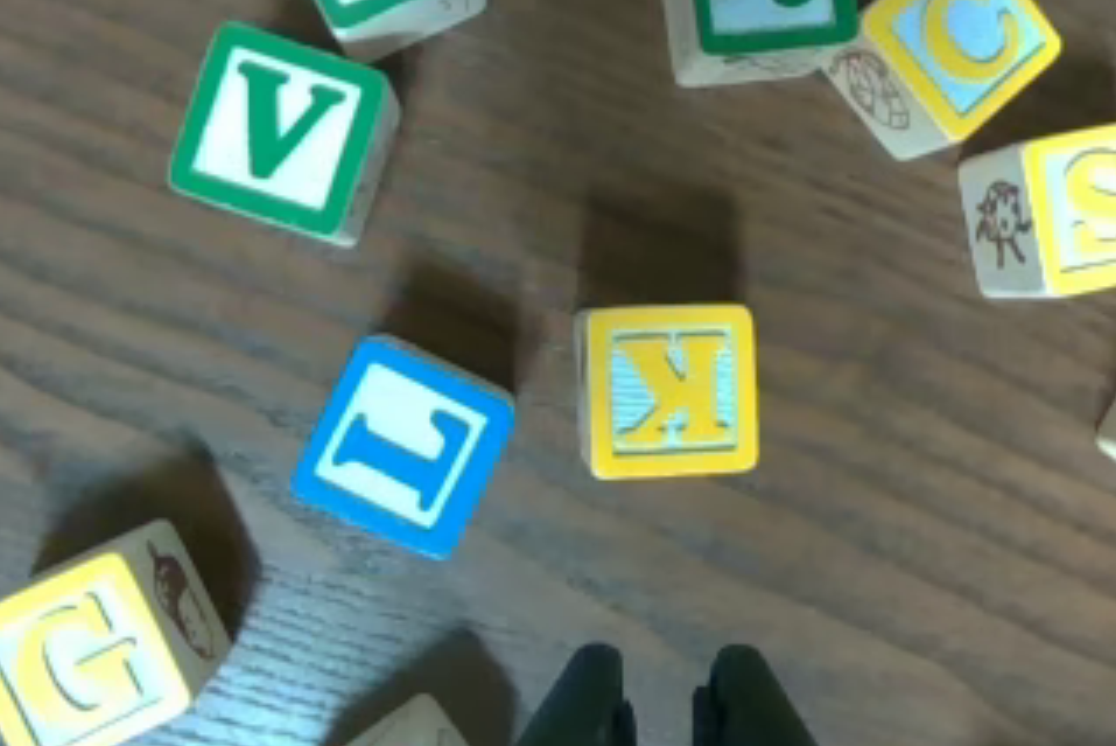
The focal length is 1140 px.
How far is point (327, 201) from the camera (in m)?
0.194
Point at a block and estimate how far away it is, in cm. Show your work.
Location: (92, 653)
Endpoints: (56, 568), (139, 734)
Apparent size = √((139 - 56)² + (734 - 568)²) = 186 px
Physical size ≈ 3.1 cm
Distance = focal length · physical size / apparent size = 1140 · 3.1 / 186 = 19.0 cm
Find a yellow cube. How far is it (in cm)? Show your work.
Location: (666, 358)
Endpoints: (580, 395), (755, 387)
Apparent size = √((755 - 580)² + (395 - 387)²) = 175 px
Physical size ≈ 3.1 cm
Distance = focal length · physical size / apparent size = 1140 · 3.1 / 175 = 20.2 cm
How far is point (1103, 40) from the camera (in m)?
0.246
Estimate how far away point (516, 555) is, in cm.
22.9
